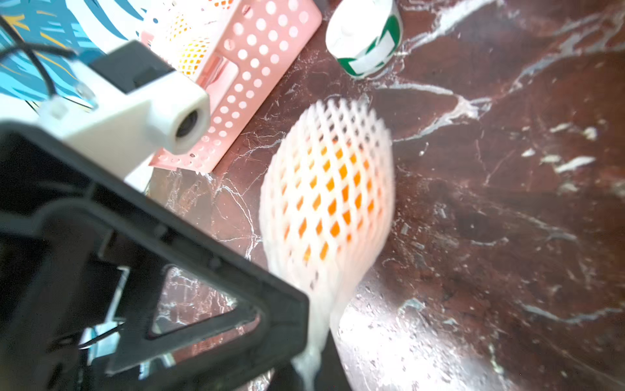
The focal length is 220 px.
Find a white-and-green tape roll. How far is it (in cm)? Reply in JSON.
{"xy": [365, 36], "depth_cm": 15.8}
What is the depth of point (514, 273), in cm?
11.1
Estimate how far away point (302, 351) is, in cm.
6.5
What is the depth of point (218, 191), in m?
0.30
